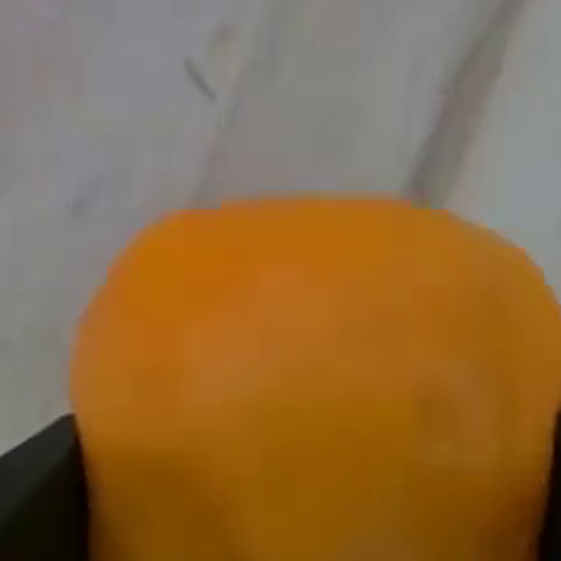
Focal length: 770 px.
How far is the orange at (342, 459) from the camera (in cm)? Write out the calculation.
Actual size ≈ 5.6 cm
Opposite edges: (84, 459), (550, 459)
Size in the image = 550 − 84 = 466 px
Distance from the camera = focal length × actual size ÷ size in the image = 770 × 5.6 ÷ 466 = 9.3 cm
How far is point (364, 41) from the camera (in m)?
0.180
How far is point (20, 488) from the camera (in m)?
0.081
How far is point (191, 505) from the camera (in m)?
0.088
